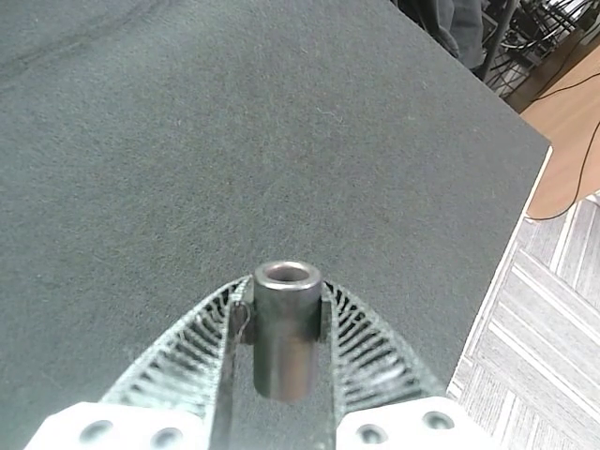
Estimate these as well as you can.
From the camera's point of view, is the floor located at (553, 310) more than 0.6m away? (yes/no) Yes
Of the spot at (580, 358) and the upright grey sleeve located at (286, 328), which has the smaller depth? upright grey sleeve located at (286, 328)
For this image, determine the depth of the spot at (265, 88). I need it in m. 0.302
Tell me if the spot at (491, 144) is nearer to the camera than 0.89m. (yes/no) Yes
